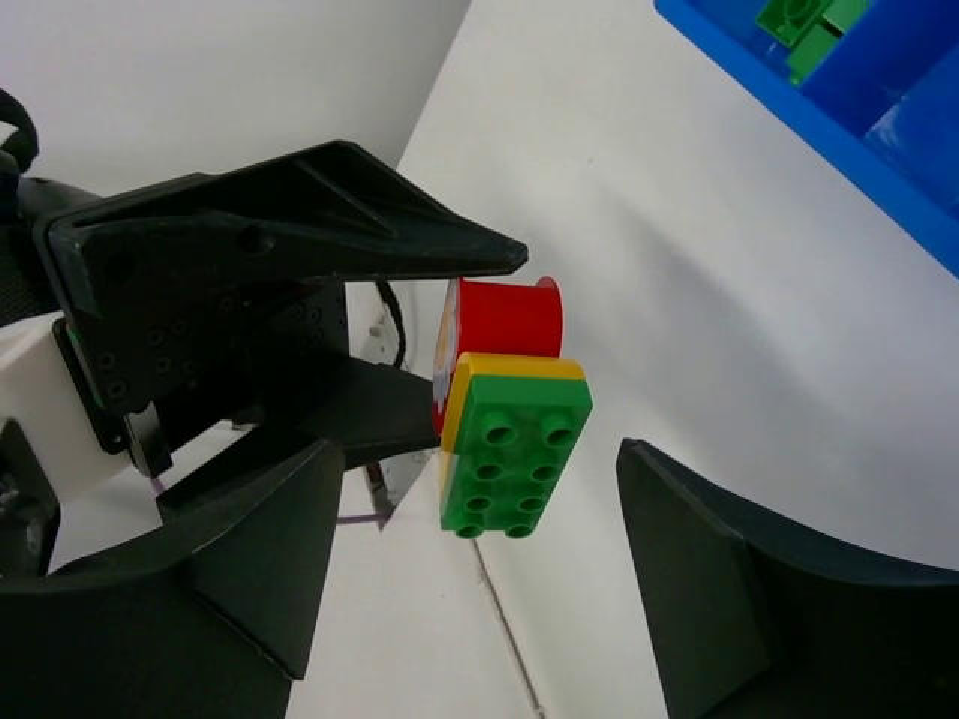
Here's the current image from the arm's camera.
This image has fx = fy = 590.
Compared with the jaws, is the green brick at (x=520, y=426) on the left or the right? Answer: right
